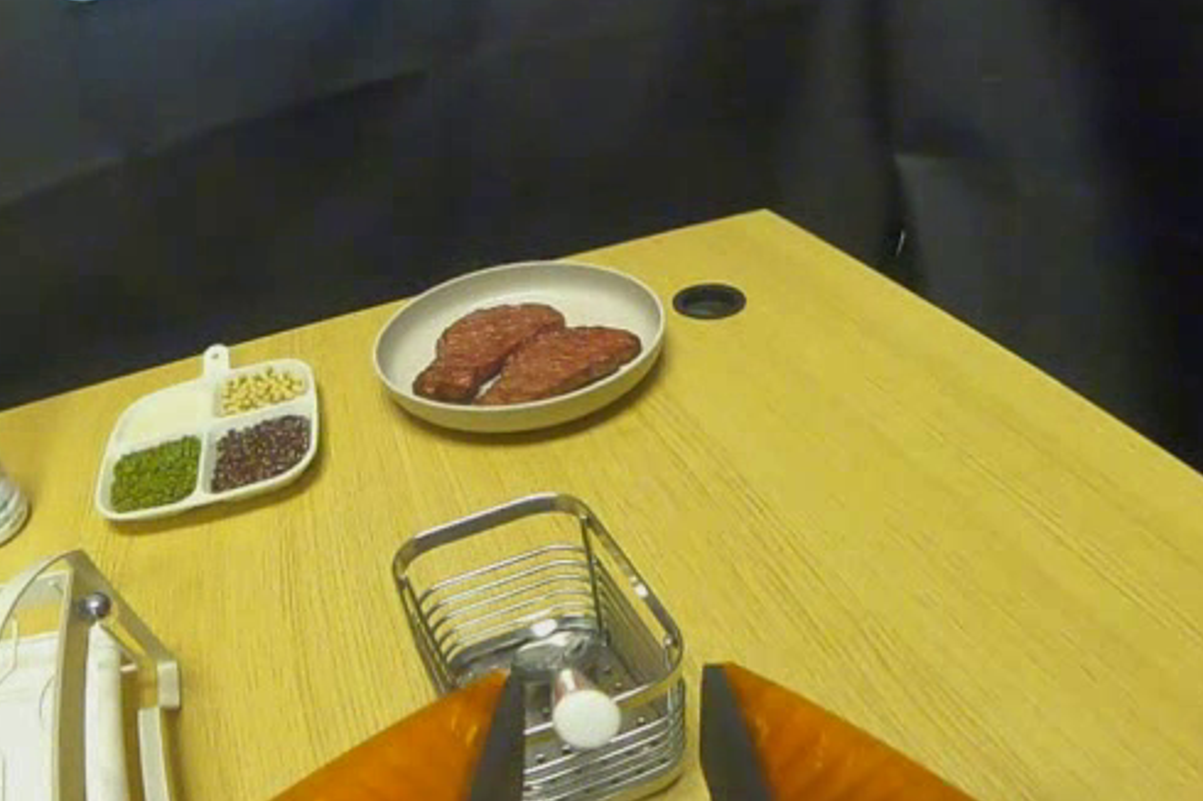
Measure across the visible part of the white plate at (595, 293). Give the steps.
Physical span ≈ 19.2 cm
Opposite edges: (374, 355), (660, 339)
Span in the image = √((660 - 374)² + (355 - 339)²) = 286 px
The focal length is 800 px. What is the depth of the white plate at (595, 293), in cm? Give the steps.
Distance = focal length · physical span / span in the image = 800 · 19.2 / 286 = 53.7 cm
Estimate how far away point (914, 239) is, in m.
0.908
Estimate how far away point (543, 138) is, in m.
0.790
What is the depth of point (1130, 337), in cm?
71.6
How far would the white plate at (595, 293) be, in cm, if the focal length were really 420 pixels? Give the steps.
Distance = focal length · physical span / span in the image = 420 · 19.2 / 286 = 28.2 cm
